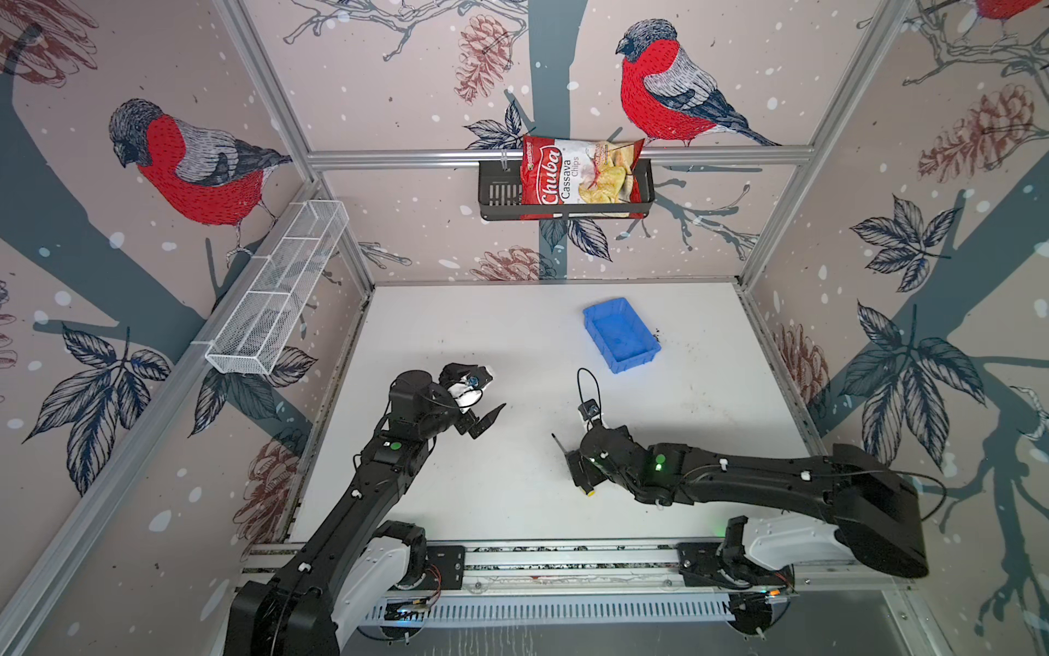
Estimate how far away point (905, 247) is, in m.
0.72
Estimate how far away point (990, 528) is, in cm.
59.4
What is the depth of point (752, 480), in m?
0.50
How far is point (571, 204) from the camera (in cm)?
90.3
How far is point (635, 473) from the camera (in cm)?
61.4
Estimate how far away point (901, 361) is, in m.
0.73
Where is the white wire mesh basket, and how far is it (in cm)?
(249, 340), 70.8 cm
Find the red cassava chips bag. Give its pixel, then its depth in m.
(553, 170), 0.892 m
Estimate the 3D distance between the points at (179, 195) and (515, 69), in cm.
65.3
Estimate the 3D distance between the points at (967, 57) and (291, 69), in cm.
118.8
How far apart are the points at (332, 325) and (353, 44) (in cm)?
72.0
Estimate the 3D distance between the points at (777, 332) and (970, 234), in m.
0.54
